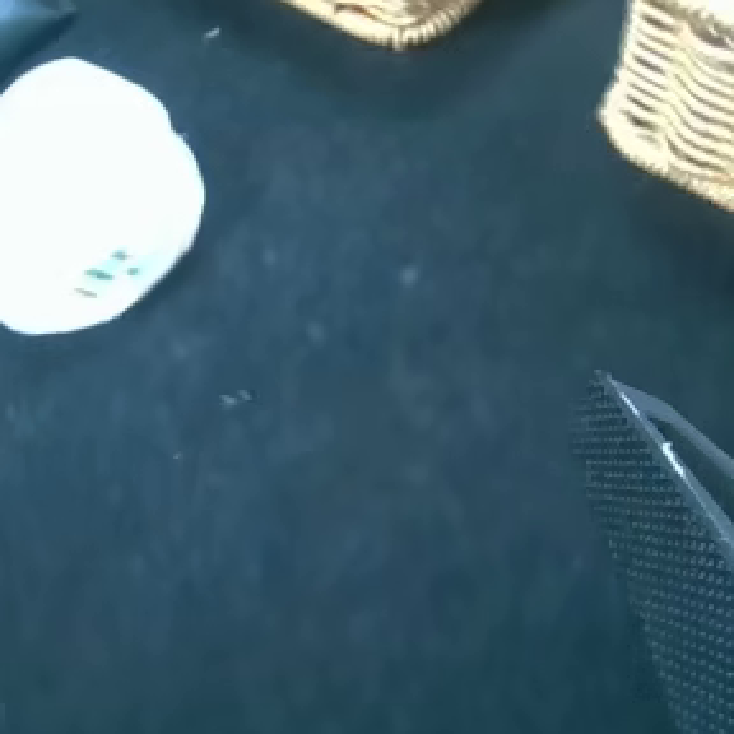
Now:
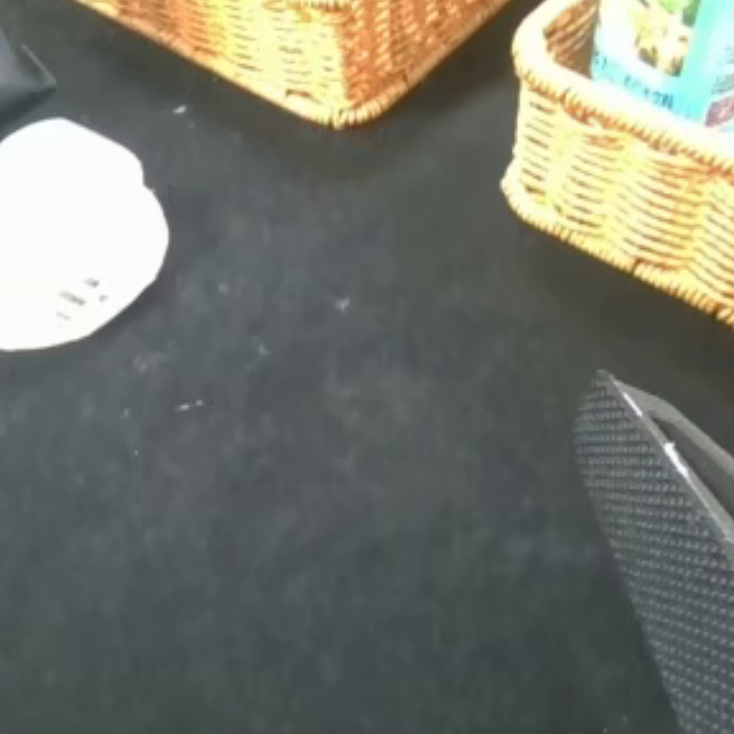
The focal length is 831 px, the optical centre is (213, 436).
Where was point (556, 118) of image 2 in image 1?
[679, 37]
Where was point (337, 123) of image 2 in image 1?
[398, 44]
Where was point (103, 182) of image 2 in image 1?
[126, 133]
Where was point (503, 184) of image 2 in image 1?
[599, 115]
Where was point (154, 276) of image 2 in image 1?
[189, 243]
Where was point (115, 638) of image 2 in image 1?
[160, 675]
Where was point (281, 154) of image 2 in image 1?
[332, 86]
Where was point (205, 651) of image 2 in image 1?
[259, 693]
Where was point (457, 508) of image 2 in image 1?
[550, 528]
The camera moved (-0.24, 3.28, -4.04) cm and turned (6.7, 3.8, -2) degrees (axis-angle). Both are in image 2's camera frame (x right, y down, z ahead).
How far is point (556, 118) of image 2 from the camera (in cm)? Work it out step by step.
In image 1: (679, 37)
Lens distortion: small
Corrected for the turn = (679, 37) rotated by (-6.7, -3.8, 2) degrees = (601, 176)
Shift in y = 176 − 118 = 58 px
Pixels from centre = 176 − 436 = -260 px
Depth = (focal length × move down − pixels from centre × move ahead) / shift = (831 × 3.28 − (-260) × (-4.04)) / 58 = (2725.68 − 1050.4) / 58 = 1675.28 / 58 = 28.9 cm
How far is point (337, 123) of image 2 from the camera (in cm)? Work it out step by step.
In image 1: (398, 44)
Lens distortion: small
Corrected for the turn = (398, 44) rotated by (-6.7, -3.8, 2) degrees = (345, 166)
Shift in y = 166 − 123 = 43 px
Pixels from centre = 166 − 436 = -270 px
Depth = (focal length × move down − pixels from centre × move ahead) / shift = (831 × 3.28 − (-270) × (-4.04)) / 43 = (2725.68 − 1090.8) / 43 = 1634.88 / 43 = 38.0 cm
